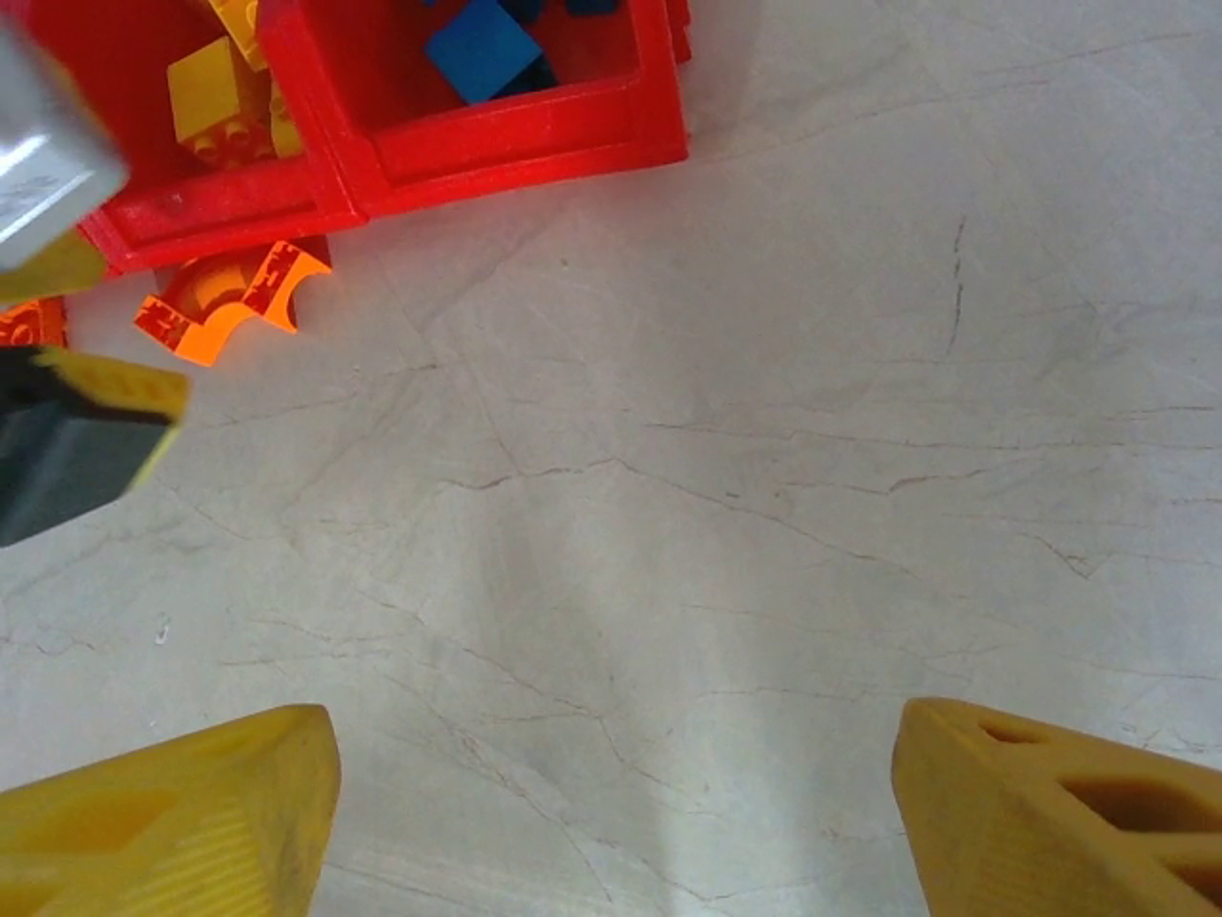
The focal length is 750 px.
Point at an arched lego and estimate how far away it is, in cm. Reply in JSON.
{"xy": [230, 306], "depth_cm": 30.8}
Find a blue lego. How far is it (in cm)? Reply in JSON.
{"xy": [487, 42], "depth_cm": 26.1}
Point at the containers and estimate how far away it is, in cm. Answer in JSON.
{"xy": [516, 144], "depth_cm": 24.4}
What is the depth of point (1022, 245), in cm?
23.2
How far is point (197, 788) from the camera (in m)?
0.069
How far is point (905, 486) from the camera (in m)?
0.231
